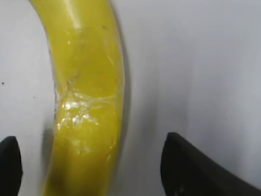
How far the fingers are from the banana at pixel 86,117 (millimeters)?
21

